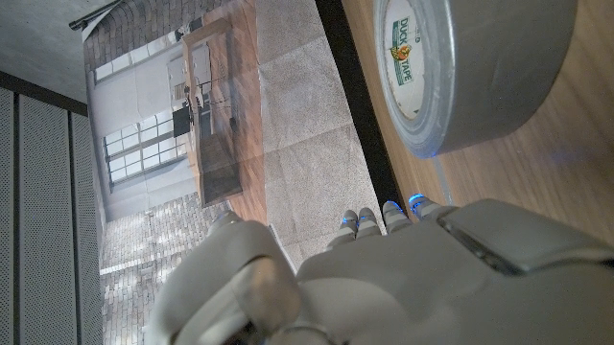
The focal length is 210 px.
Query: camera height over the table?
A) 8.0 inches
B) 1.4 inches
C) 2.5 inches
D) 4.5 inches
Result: D
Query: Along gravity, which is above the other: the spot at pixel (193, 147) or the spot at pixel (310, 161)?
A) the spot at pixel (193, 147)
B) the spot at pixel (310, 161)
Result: A
